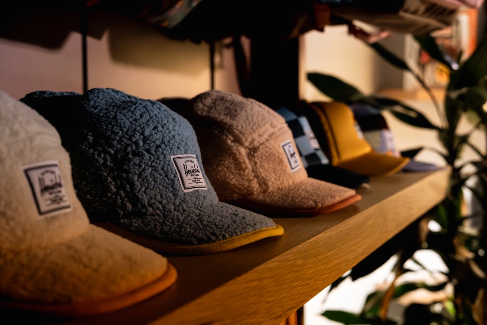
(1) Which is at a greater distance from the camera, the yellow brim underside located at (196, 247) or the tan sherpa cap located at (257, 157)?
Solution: tan sherpa cap
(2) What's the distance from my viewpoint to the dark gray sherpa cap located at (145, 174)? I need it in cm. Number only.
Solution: 64.5
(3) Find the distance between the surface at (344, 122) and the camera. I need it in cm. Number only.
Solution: 115.6
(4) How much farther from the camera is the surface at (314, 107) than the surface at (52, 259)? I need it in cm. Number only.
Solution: 59.3
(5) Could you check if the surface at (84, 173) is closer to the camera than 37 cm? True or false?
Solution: false
